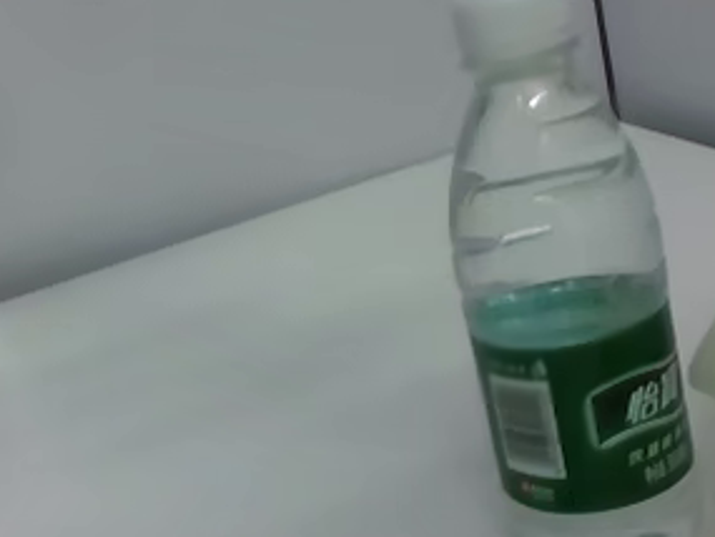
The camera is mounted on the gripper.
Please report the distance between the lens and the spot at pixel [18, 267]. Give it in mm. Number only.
864
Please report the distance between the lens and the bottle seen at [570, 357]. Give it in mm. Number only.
423
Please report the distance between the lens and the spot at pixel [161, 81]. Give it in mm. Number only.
856
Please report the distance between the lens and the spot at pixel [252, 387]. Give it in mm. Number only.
655
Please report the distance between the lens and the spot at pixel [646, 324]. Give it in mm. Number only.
427
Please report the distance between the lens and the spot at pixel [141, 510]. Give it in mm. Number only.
568
